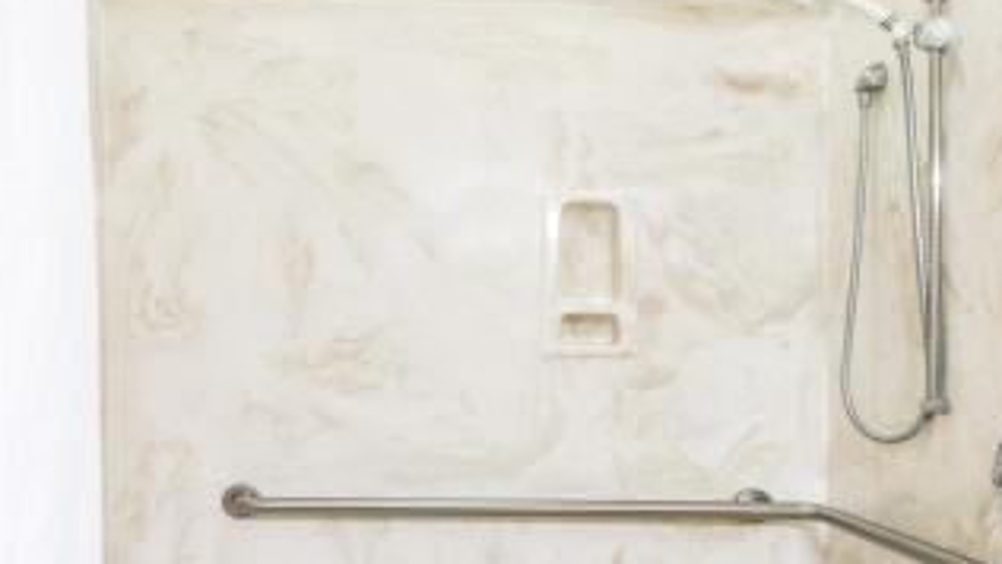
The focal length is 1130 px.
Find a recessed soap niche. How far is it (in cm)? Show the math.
Pixel: (588, 277)
Opposite edges: (588, 194), (591, 356)
Apparent size = √((591 − 588)² + (356 − 194)²) = 162 px
True size ≈ 37.9 cm
Depth = focal length × true size ÷ apparent size = 1130 × 37.9 ÷ 162 = 264.4 cm
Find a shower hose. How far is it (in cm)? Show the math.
Pixel: (857, 248)
Opposite edges: (883, 442), (898, 42)
Apparent size = √((898 − 883)² + (442 − 42)²) = 400 px
True size ≈ 82.9 cm
Depth = focal length × true size ÷ apparent size = 1130 × 82.9 ÷ 400 = 234.2 cm
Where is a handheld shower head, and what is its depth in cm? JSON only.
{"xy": [841, 1], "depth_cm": 217.2}
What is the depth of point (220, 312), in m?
2.615
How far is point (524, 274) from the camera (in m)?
2.610
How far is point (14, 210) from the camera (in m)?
1.151
